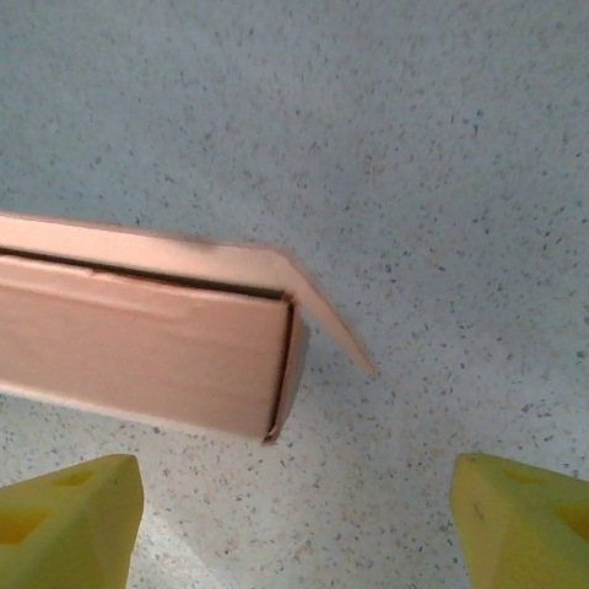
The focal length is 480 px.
If the jaws kept going straight ahead, would they pass within 2 cm of the cardboard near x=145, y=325? Reply YES or NO.
NO
